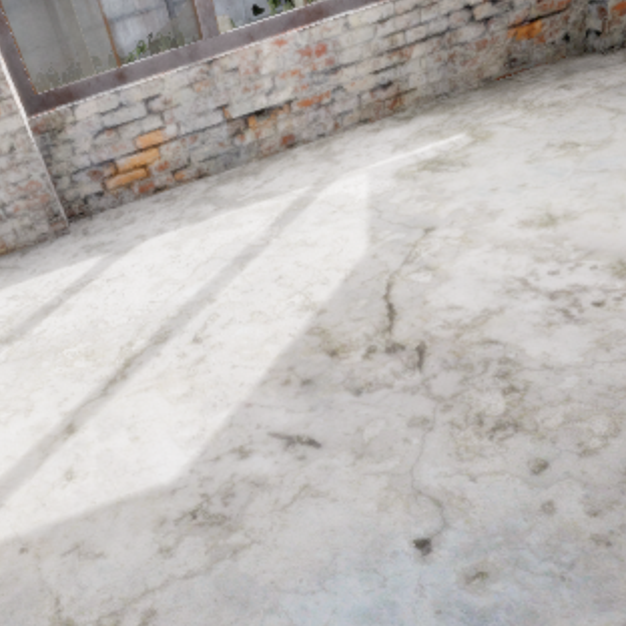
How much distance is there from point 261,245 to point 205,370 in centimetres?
112

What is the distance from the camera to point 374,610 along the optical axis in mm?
1586

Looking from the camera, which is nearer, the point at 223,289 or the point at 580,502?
the point at 580,502

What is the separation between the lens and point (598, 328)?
2486mm

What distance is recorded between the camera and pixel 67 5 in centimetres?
552

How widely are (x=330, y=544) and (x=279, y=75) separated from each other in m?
3.62

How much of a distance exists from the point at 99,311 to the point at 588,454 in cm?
236

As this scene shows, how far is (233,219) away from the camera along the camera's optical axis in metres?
3.98

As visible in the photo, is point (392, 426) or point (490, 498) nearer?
point (490, 498)

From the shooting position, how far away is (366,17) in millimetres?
4695

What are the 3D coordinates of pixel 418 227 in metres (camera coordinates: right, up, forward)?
(0.49, 0.39, 3.43)

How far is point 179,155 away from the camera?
4.60 meters

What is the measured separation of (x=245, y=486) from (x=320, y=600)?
512 mm

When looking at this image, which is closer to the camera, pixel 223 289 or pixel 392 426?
pixel 392 426

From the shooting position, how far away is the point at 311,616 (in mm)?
1588

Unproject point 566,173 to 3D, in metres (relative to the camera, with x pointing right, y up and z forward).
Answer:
(1.24, 0.66, 3.65)

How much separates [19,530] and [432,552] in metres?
1.36

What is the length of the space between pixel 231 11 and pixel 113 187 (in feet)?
50.4

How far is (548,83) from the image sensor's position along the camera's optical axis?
493 cm

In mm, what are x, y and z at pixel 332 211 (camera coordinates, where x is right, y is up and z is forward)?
(76, 534, 3806)

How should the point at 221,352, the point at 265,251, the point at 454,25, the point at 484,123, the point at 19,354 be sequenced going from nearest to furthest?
the point at 221,352
the point at 19,354
the point at 265,251
the point at 484,123
the point at 454,25

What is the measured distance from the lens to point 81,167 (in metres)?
4.39

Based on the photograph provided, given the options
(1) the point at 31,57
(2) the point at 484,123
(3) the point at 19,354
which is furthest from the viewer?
(1) the point at 31,57
